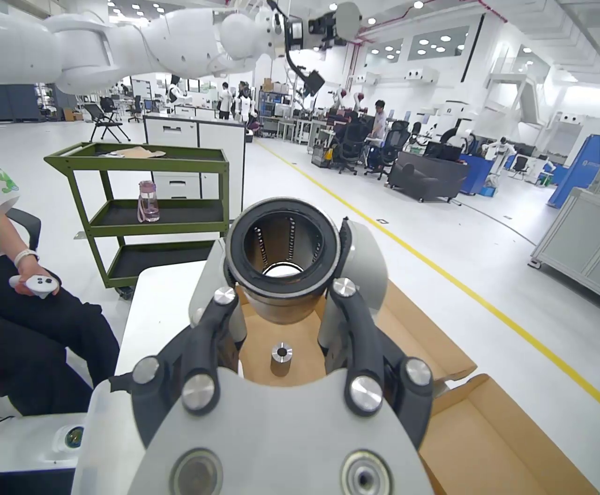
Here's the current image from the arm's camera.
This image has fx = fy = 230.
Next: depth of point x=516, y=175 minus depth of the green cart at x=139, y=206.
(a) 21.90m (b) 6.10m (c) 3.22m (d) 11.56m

c

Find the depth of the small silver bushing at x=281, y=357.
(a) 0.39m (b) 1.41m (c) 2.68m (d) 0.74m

a

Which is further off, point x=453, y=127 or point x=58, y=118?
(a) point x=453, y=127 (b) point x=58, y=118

b

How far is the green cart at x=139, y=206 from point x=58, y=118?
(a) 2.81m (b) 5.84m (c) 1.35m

b

